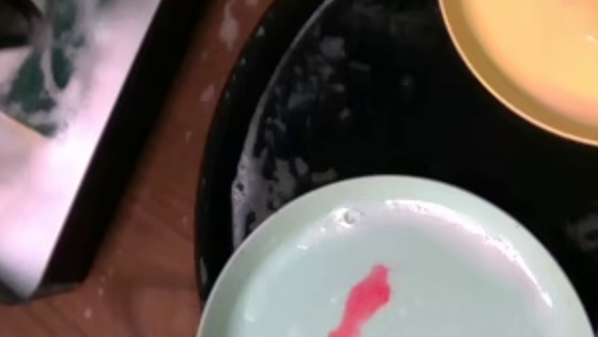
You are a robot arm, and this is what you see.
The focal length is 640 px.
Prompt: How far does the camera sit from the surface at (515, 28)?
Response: I'd estimate 309 mm.

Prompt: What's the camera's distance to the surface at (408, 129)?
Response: 332 mm.

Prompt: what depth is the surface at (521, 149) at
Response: That's 308 mm.

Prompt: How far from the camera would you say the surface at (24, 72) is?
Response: About 420 mm from the camera.

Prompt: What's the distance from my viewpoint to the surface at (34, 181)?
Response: Looks like 402 mm.

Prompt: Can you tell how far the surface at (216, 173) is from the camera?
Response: I'd estimate 364 mm.

